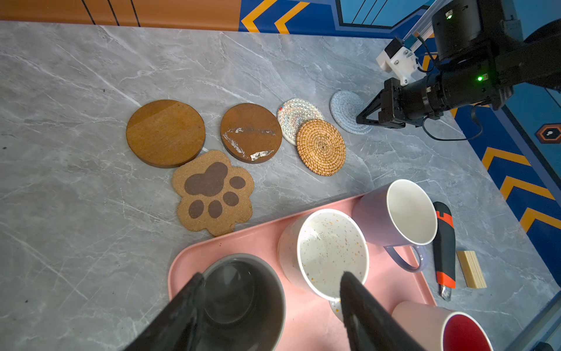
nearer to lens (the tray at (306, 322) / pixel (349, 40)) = the tray at (306, 322)
